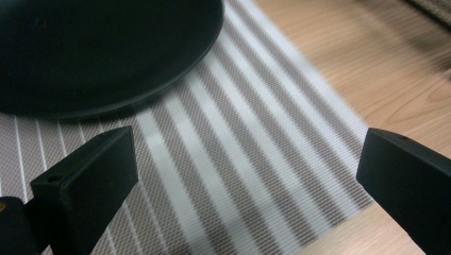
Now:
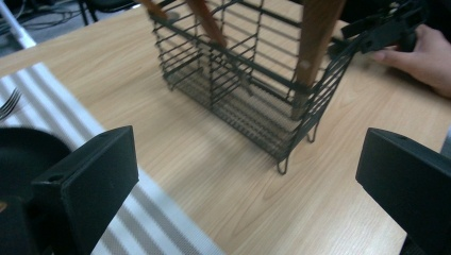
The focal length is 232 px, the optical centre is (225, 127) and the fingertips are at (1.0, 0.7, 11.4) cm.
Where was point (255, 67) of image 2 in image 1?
out of view
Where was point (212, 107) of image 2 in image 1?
out of view
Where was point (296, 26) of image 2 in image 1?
out of view
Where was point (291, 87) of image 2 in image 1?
out of view
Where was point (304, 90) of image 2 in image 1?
out of view
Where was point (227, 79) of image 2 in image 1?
out of view
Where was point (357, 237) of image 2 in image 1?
out of view
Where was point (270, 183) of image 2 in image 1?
[438, 86]
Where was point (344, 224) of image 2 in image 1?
out of view
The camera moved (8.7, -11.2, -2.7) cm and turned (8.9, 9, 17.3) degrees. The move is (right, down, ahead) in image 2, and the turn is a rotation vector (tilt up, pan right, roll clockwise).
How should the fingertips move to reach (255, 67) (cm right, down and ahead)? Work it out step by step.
In image 1: out of view, so can't triangulate
Estimated depth ≈ 18.2 cm
Right of the camera = (x - centre x) * depth / focal length = (255 - 225) * 18.2 / 232 = 2.4 cm
Down from the camera = (y - centre y) * depth / focal length = (67 - 127) * 18.2 / 232 = -4.7 cm
Offset = (right, down, depth) - fingertips = (2.4, -4.7, 18.2) - (1.0, 0.7, 11.4) = (1.4, -5.4, 6.8) cm
Between the fingers? no
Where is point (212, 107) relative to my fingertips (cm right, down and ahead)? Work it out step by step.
In image 1: out of view, so can't triangulate
Estimated depth ≈ 32.0 cm
Right of the camera = (x - centre x) * depth / focal length = (212 - 225) * 32.0 / 232 = -1.8 cm
Down from the camera = (y - centre y) * depth / focal length = (107 - 127) * 32.0 / 232 = -2.8 cm
Offset = (right, down, depth) - fingertips = (-1.8, -2.8, 32.0) - (1.0, 0.7, 11.4) = (-2.8, -3.5, 20.6) cm
Between the fingers? no
